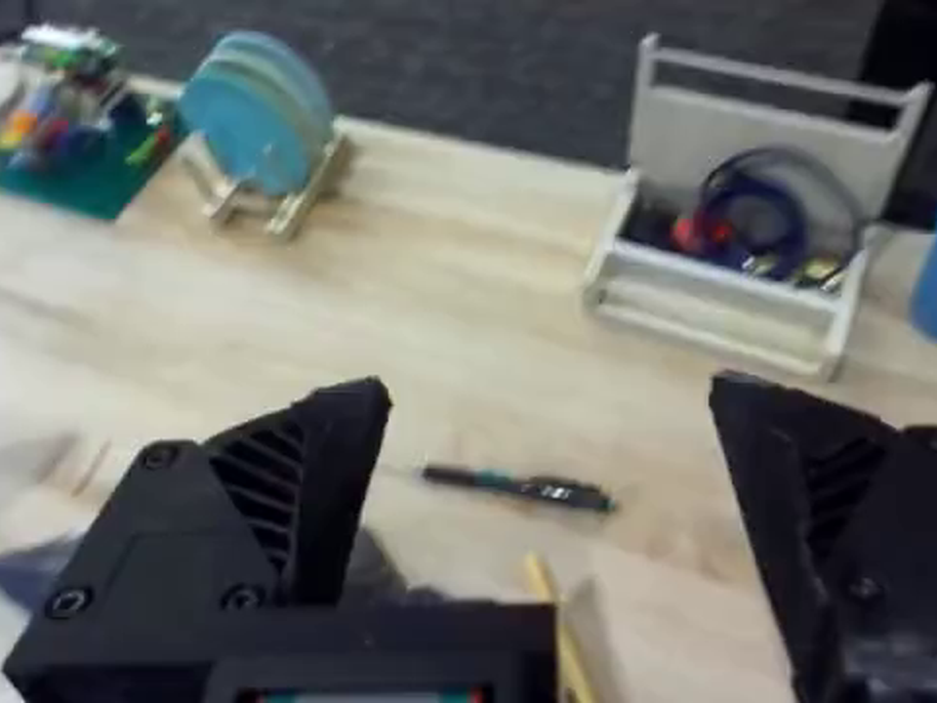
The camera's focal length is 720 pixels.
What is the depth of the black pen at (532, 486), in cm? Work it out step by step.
Physical span ≈ 12.8 cm
Endpoints: (425, 467), (611, 501)
Apparent span = √((611 − 425)² + (501 − 467)²) = 189 px
Depth = focal length × physical span ÷ apparent span = 720 × 12.8 ÷ 189 = 48.8 cm
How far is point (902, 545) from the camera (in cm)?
11.6
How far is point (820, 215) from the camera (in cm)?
51.6
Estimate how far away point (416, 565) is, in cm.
46.2
